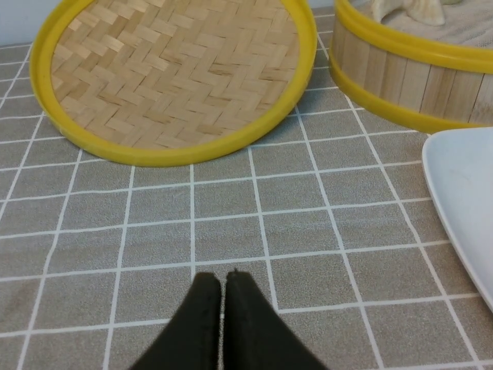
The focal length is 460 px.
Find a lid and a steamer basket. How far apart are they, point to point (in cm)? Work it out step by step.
Lid: at (174, 77), depth ≈ 44.6 cm
Steamer basket: at (421, 77), depth ≈ 35.2 cm
Offset in the image plane ≈ 19.6 cm
Depth offset = 44.6 - 35.2 = 9.4 cm
Straight-line distance = √(offset in the image plane² + depth offset²) = √(19.6² + 9.4²) = 21.7 cm
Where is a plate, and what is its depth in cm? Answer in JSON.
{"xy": [477, 195], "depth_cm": 31.3}
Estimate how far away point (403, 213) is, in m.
0.316
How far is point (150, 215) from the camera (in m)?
0.333
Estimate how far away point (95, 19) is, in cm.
48.0
